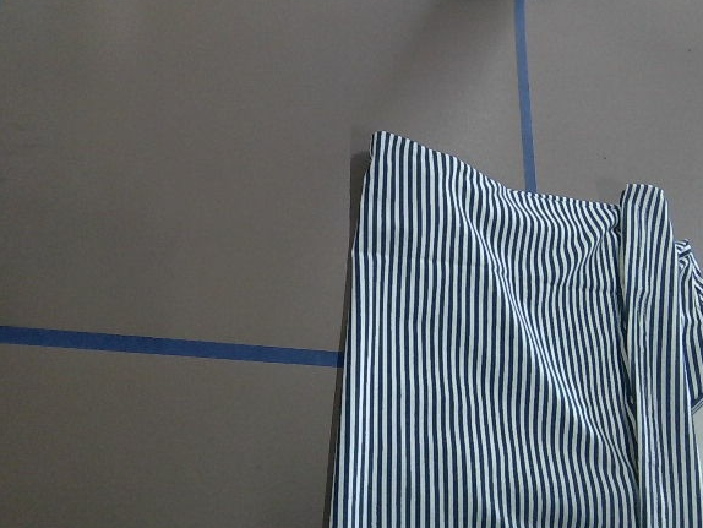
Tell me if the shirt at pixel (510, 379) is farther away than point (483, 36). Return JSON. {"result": false}
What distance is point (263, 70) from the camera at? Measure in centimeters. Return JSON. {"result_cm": 42}
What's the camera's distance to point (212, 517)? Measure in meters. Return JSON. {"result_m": 0.32}
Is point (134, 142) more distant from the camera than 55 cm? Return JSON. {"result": false}
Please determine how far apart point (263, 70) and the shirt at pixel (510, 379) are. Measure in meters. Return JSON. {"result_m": 0.28}
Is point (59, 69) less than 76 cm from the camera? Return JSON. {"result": true}
